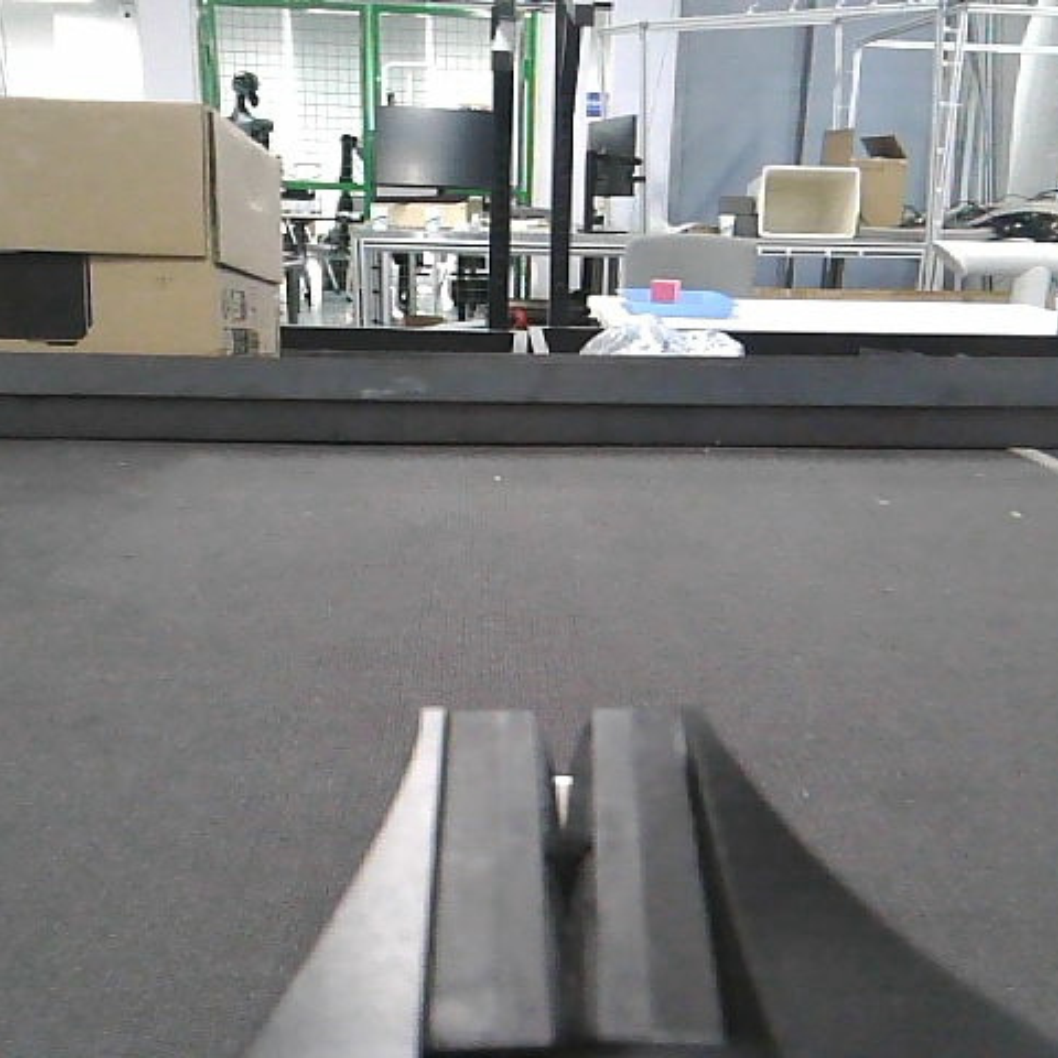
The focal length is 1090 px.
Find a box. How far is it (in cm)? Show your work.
Location: (56, 225)
Edge pixels: (66, 349), (71, 102)
Span in the image = √((71 - 66)² + (349 - 102)²) = 247 px
True span ≈ 21.7 cm
Depth = focal length × true span / span in the image = 1090 × 21.7 / 247 = 95.8 cm
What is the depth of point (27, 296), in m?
1.001
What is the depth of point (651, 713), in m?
0.112
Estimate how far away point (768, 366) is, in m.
1.003
